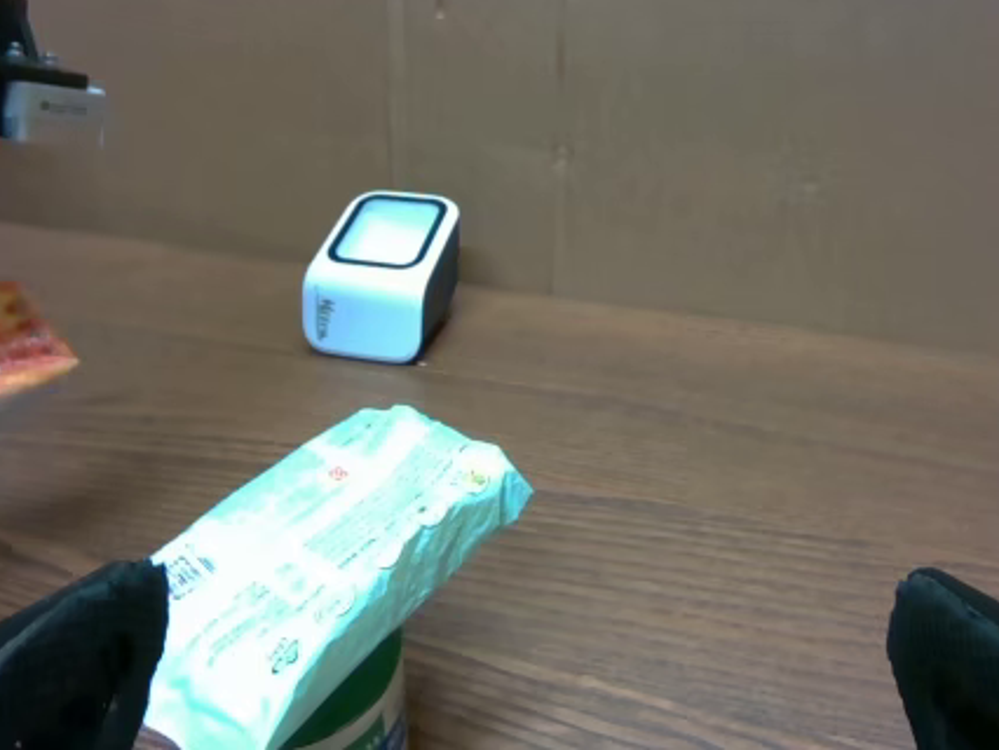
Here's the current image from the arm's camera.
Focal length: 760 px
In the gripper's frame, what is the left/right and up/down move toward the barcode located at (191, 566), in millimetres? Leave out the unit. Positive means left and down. +89, +69
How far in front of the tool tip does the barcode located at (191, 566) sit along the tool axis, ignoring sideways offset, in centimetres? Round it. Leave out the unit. 8
